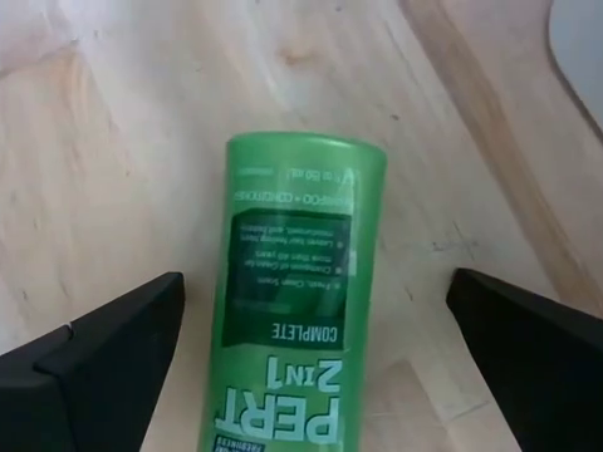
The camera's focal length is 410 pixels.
1. What's the camera depth reading for point (94,67)?
approximately 11.3 centimetres
2. How far does the camera sit from point (72,406)?
approximately 6.0 centimetres
3. What distance separates point (244,25) from the camera?
approximately 11.4 centimetres
4. Hey, which is nearer the camera, point (86,212) or point (210,408)?
point (210,408)
5. What depth does the camera see point (292,33) at?
approximately 11.4 centimetres
6. In the actual world, point (362,247) is how far from point (292,33)?
approximately 6.7 centimetres
7. What depth does the camera see point (362,247) at?
approximately 8.5 centimetres
8. What distance is there between point (72,406) and point (210,408)?
approximately 3.3 centimetres
